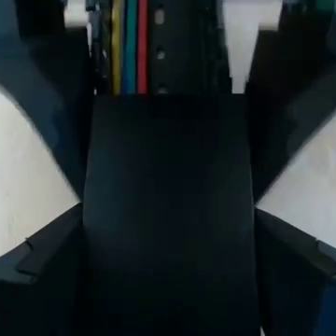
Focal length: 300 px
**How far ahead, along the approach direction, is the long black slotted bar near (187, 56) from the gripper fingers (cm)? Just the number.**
2.1

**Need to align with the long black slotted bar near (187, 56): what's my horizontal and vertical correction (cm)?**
0.8 to the right and 5.5 up

